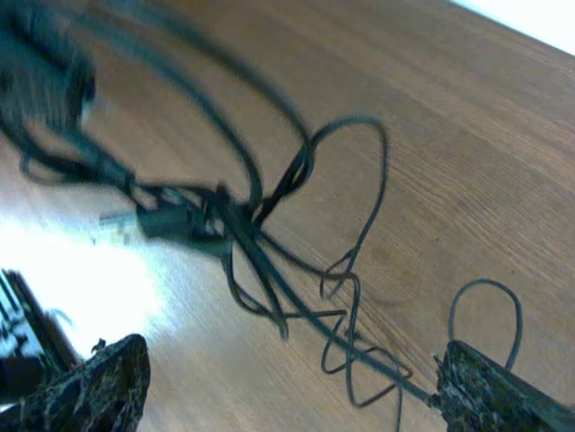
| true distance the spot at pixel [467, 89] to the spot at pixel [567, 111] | 4.5 in. |
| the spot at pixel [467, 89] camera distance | 19.2 in. |
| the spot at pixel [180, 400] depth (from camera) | 19.2 in. |
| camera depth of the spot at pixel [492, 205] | 17.2 in. |
